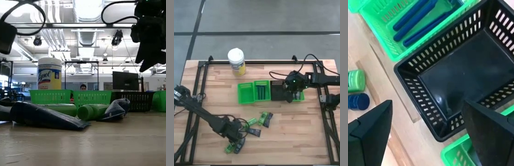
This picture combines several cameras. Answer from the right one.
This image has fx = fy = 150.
**As seen in the photo, which lies farther from the camera: pixel (499, 109) or pixel (468, 12)?
Options: pixel (499, 109) | pixel (468, 12)**
pixel (499, 109)

**Find the distance between the black tray at (471, 79) and the camera.
Options: 5.8 inches | 8.9 inches**
8.9 inches

**Camera-wise, pixel (363, 19) or pixel (379, 9), which is closer?
Options: pixel (363, 19) | pixel (379, 9)**
pixel (379, 9)

